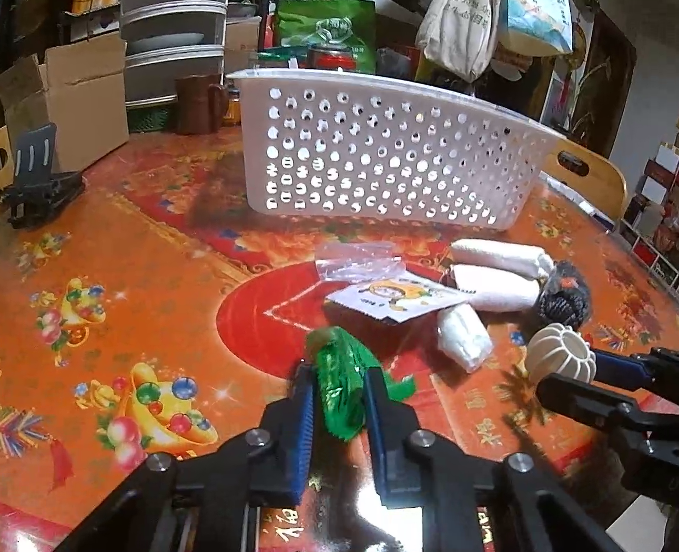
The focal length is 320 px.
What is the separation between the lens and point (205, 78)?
445mm

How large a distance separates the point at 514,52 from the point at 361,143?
0.998m

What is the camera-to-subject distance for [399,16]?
1.132 metres

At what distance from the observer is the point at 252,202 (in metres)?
0.256

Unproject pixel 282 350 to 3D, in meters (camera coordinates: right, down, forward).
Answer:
(-0.031, 0.040, 0.169)

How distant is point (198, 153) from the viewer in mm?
410

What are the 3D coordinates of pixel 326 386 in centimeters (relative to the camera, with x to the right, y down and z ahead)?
(-0.5, 4.2, 11.7)

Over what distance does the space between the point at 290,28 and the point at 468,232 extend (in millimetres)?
1100

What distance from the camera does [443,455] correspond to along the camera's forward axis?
0.068m

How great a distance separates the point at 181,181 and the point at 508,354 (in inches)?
14.10

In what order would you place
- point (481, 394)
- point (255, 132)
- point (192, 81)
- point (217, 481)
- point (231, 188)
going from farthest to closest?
point (192, 81) > point (231, 188) > point (255, 132) > point (481, 394) > point (217, 481)

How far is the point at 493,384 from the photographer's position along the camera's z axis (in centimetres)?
16.3

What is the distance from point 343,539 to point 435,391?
90 mm

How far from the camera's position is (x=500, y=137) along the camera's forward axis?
8.85 inches

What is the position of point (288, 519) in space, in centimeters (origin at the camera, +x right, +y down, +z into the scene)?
(-2.0, 9.6, 10.0)

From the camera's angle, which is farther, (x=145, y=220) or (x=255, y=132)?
(x=145, y=220)

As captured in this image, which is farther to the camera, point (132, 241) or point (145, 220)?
point (145, 220)

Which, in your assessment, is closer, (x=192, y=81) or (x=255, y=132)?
(x=255, y=132)

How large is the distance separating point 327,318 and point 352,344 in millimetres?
55

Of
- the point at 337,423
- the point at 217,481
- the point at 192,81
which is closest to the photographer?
the point at 217,481

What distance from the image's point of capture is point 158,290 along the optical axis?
19.0cm

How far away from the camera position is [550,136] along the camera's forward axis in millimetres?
227

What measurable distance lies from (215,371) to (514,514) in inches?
5.71
